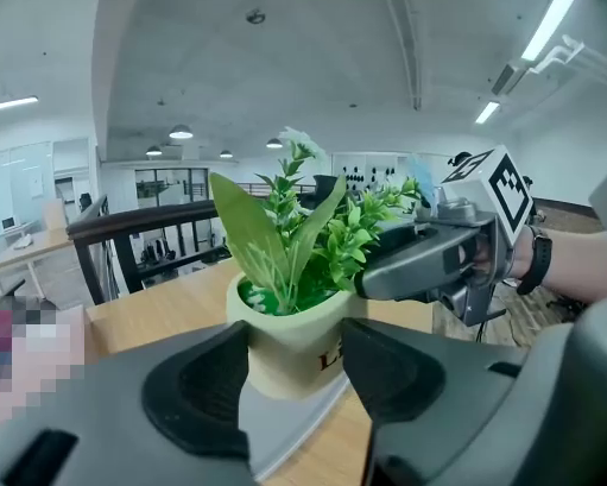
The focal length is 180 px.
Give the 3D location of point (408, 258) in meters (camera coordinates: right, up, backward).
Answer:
(0.069, -0.011, -0.110)

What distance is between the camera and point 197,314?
1.426 ft

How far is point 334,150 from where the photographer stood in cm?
567.6

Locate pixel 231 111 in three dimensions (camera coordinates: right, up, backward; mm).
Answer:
(-2115, 3932, -4320)

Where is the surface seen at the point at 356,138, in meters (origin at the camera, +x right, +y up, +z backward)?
(1.749, 3.325, -5.142)

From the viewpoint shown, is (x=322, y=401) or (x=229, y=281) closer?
(x=322, y=401)

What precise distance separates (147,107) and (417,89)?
6510 mm

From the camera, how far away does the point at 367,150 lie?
17.101 feet

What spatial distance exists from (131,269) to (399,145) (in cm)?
623.8

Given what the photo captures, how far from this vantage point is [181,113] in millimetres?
3744

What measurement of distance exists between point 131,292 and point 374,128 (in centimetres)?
631.3

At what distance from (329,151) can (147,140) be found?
20.671ft

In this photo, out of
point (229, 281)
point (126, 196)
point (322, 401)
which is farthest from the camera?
point (126, 196)

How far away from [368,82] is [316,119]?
95.45 inches

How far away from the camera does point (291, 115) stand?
5.14 meters

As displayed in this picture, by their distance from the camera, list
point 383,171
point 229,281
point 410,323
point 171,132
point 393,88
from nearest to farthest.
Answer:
point 410,323
point 229,281
point 171,132
point 393,88
point 383,171

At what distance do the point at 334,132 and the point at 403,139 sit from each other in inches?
86.44

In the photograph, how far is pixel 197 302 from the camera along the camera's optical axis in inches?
18.90

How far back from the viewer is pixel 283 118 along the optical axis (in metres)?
5.33

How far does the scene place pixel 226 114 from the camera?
448.0cm

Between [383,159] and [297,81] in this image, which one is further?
[383,159]

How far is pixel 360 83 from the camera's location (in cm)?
324.7

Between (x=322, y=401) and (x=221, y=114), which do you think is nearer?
(x=322, y=401)
